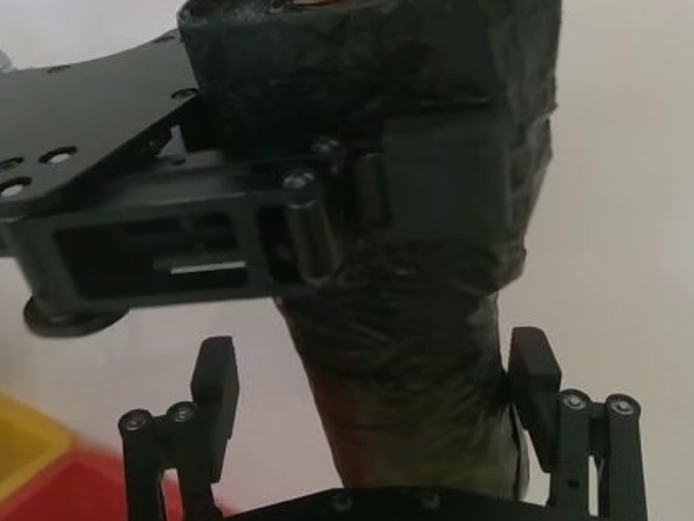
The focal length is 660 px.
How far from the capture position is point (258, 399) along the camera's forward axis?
1.159 feet

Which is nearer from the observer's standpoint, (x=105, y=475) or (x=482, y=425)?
(x=482, y=425)

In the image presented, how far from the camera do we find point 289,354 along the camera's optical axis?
1.085ft

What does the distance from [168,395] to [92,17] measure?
8.39 inches

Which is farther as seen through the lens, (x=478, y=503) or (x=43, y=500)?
(x=43, y=500)

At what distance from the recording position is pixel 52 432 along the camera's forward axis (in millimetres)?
424

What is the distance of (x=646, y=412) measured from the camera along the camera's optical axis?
0.251 meters

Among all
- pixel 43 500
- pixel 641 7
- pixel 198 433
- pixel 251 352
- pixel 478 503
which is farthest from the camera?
pixel 43 500

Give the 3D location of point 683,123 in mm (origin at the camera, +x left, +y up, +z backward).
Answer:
(-110, 45, -211)

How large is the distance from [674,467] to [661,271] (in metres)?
0.081

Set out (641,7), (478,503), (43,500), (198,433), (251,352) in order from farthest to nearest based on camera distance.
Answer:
(43,500)
(251,352)
(641,7)
(198,433)
(478,503)

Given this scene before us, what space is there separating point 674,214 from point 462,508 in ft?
0.508

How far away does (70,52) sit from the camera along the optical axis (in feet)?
1.057

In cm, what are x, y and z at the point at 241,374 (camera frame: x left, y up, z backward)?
(5.6, -6.0, -35.2)

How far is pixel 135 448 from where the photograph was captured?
14.0cm

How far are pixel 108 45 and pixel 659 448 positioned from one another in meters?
0.300

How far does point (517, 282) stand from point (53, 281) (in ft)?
0.643

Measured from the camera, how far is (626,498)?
12.7 cm

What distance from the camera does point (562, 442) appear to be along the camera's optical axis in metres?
0.141

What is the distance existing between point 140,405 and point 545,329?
0.840 ft

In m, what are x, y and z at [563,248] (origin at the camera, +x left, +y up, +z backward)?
(-0.081, 0.005, -0.244)

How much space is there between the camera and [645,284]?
23.4 centimetres
